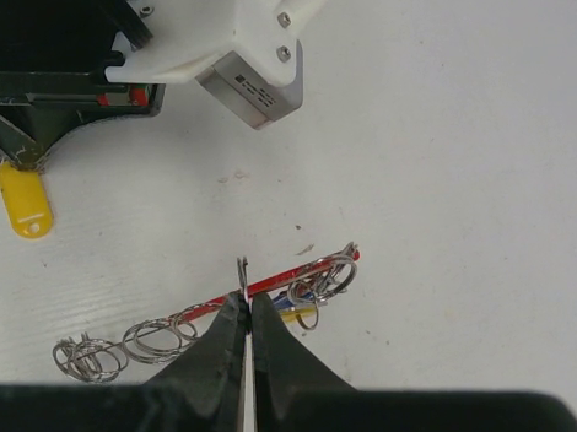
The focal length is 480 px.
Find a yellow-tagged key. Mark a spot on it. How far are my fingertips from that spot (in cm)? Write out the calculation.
Where the fingertips would meet: at (250, 303), depth ~ 14.9 cm
Yellow-tagged key: at (22, 188), depth ~ 27.6 cm
Ahead = object depth - fingertip depth = 27.6 - 14.9 = 12.7 cm
Right of the fingertips ~ -13.3 cm
Down from the fingertips ~ -5.1 cm
Distance = sqrt(ahead**2 + right**2 + down**2) = sqrt(12.7**2 + (-13.3)**2 + (-5.1)**2) = 19.1 cm
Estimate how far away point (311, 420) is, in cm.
3.3
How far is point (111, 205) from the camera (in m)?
0.294
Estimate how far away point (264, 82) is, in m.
0.174
